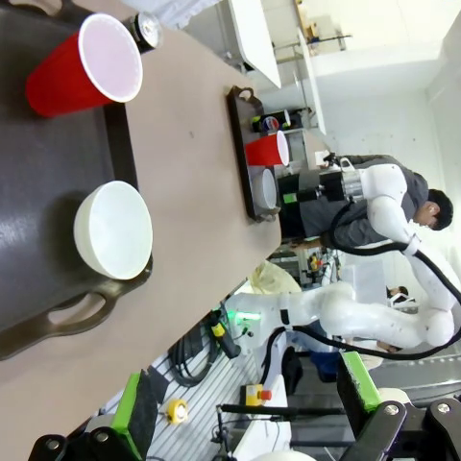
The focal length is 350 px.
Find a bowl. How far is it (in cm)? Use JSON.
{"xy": [113, 235], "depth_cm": 39.3}
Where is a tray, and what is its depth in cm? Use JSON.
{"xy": [13, 172], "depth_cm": 31.0}
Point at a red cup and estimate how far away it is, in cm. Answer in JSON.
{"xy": [86, 77], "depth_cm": 26.4}
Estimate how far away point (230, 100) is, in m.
0.879
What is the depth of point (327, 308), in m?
0.993
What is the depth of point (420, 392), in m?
3.550
